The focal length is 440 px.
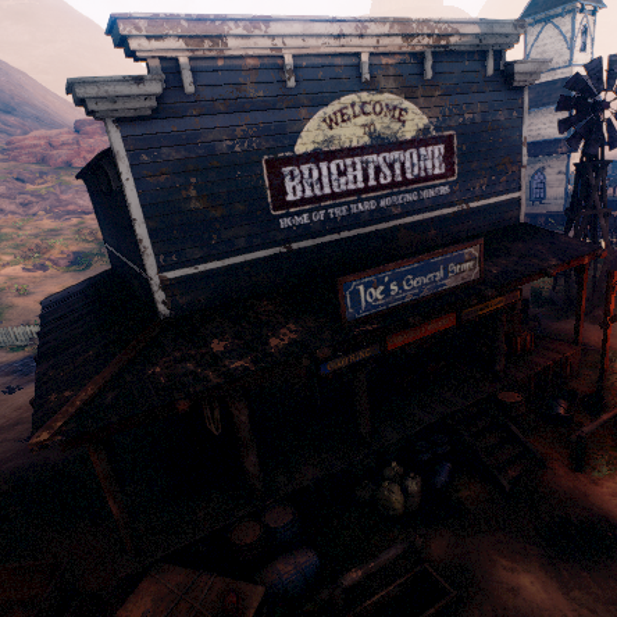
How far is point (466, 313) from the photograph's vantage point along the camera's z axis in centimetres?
936

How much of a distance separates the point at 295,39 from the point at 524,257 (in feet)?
21.9

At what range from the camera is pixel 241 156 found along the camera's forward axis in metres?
8.45

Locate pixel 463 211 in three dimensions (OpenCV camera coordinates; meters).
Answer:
(3.94, -2.42, 11.39)

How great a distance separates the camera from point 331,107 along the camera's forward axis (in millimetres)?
9127

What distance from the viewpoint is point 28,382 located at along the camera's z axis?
18.0 metres

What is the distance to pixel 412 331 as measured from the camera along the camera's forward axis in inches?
343

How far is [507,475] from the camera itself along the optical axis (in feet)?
28.7

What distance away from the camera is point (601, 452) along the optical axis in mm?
9160

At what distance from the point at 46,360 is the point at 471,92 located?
35.8ft

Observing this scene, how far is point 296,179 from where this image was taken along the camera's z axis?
29.7 ft

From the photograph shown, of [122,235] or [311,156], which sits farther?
[122,235]

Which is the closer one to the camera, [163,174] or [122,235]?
[163,174]

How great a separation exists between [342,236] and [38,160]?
165 feet

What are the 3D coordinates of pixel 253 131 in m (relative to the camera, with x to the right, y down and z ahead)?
(-1.00, -3.22, 8.47)

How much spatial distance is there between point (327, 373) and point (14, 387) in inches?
605

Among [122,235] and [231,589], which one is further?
[122,235]

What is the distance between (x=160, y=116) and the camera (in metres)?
7.68

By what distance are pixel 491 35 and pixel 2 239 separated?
38106mm

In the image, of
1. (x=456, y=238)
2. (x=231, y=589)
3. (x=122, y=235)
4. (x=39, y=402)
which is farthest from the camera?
(x=456, y=238)

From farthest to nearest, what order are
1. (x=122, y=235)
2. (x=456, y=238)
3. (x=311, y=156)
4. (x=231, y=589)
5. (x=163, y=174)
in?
(x=456, y=238) → (x=122, y=235) → (x=311, y=156) → (x=163, y=174) → (x=231, y=589)

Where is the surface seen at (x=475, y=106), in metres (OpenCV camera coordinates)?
(4.01, -4.79, 10.90)

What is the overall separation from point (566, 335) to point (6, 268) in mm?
33604
